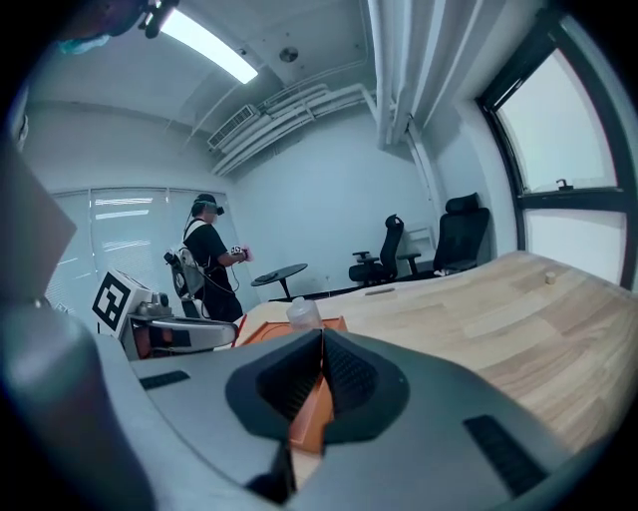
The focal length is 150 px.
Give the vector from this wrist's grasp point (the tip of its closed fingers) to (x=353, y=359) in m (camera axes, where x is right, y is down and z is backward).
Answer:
(0.027, 0.013, 0.025)

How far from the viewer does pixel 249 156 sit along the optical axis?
2113 mm

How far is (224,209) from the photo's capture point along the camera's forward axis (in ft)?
7.791

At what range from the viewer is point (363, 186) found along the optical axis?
1.958 metres

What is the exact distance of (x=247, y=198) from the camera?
2.558 meters

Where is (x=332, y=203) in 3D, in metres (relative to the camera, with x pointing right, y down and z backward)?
(0.162, -0.752, -2.138)

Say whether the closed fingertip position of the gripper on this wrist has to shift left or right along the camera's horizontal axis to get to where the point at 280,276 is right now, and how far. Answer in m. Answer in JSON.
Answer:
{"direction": "left", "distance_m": 0.455}

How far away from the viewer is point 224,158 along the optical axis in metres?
1.966

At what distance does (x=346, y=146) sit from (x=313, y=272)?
2.027m

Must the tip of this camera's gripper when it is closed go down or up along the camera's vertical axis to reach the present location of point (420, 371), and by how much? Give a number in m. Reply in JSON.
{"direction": "down", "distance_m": 0.019}

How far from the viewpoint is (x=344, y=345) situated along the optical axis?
0.289ft

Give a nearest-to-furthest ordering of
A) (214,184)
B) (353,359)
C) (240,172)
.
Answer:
(353,359) → (214,184) → (240,172)

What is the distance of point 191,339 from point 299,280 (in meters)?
2.476

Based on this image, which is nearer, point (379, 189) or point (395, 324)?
point (395, 324)

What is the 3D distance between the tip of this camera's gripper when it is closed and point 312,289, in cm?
247.7

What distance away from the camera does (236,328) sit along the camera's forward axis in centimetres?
16.4

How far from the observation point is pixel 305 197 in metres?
2.241

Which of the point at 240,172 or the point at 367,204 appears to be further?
the point at 240,172

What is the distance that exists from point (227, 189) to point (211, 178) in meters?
0.361

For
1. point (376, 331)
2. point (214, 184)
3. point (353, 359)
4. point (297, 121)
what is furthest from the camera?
point (214, 184)

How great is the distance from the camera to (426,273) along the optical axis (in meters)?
1.217

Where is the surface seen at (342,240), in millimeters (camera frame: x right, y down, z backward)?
(309, -211, -2193)

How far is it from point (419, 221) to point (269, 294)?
2846 mm

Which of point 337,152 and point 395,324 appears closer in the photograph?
point 395,324

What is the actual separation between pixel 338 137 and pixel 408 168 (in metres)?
1.116

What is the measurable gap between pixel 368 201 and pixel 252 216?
79.02 inches

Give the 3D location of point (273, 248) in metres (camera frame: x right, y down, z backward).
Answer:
(-0.836, -0.111, -2.563)
